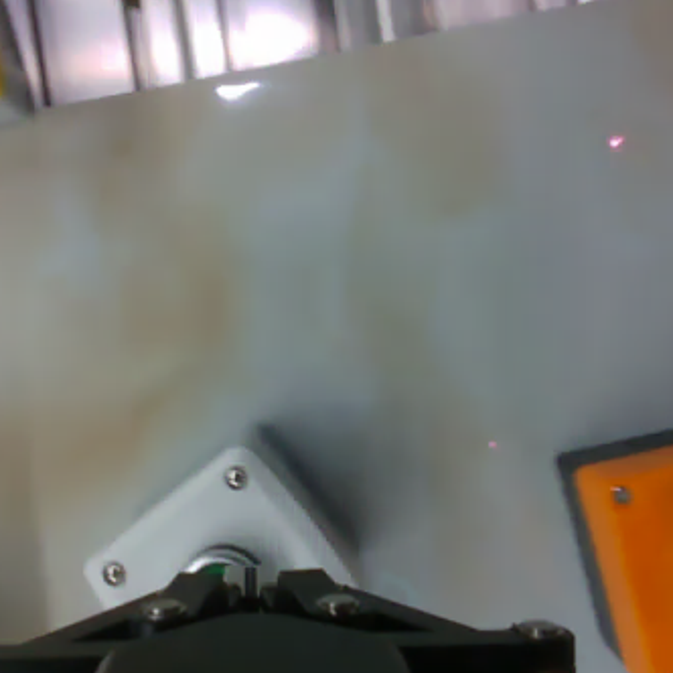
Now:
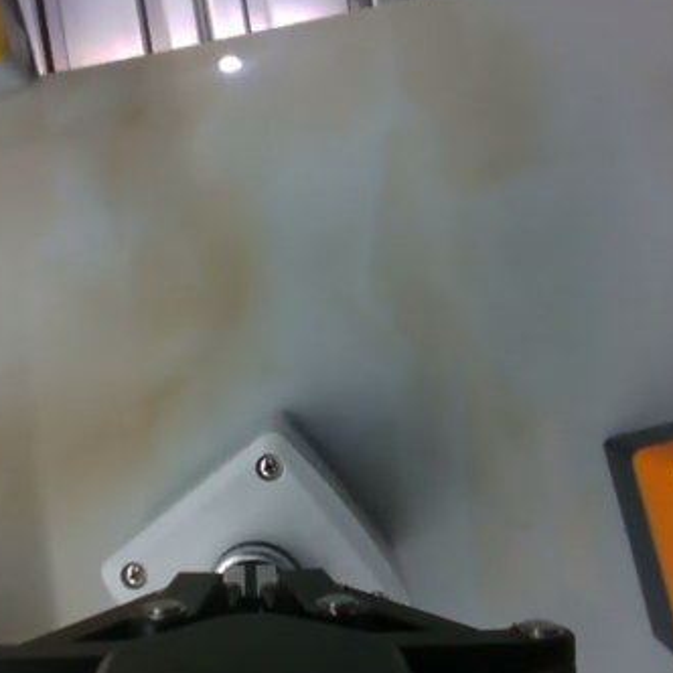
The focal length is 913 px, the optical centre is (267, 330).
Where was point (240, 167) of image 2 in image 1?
[222, 196]
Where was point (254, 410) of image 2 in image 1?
[230, 422]
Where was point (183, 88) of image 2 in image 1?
[169, 122]
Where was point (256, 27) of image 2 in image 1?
[236, 67]
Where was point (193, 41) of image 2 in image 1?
[178, 80]
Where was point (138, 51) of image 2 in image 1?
[128, 88]
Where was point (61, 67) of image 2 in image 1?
[58, 102]
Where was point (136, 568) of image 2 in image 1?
[117, 568]
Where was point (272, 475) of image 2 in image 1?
[240, 484]
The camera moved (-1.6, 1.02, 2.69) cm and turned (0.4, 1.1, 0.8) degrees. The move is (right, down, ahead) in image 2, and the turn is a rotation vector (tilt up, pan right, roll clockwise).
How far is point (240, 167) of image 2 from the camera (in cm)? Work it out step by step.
Same point in image 1: (222, 196)
Lens distortion: small
Without the rotation = (222, 196) rotated by (-0.4, -1.1, -0.8) degrees = (203, 203)
Disparity in x = 203 - 240 = -37 px
Pixels from centre = 203 - 267 = -64 px
Depth = (focal length * move right - pixels from centre * move ahead) / disparity = (913 * (-1.6) - (-64) * 2.69) / (-37) = (-1460.8 - (-172.16)) / (-37) = -1288.64 / (-37) = 34.8 cm
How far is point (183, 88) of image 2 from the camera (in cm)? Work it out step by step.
Same point in image 1: (169, 122)
Lens distortion: small
Without the rotation = (169, 122) rotated by (-0.4, -1.1, -0.8) degrees = (149, 130)
Disparity in y = 130 - 88 = 42 px
Pixels from centre = 130 - 330 = -200 px
Depth = (focal length * move down - pixels from centre * move ahead) / disparity = (913 * 1.02 - (-200) * 2.69) / 42 = (931.26 - (-538)) / 42 = 1469.26 / 42 = 35.0 cm
